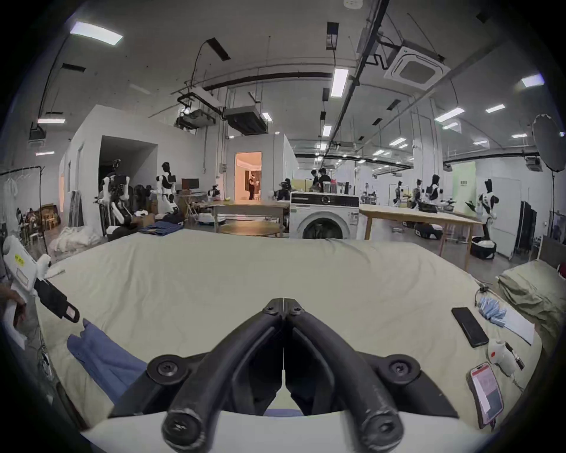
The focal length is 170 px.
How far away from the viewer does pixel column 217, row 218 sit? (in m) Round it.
1.84 metres
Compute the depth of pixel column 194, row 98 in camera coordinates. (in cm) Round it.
398 centimetres
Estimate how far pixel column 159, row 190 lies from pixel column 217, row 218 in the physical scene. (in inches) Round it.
96 inches
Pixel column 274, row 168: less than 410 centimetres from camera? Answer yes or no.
No
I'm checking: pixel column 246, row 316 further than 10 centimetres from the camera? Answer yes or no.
Yes
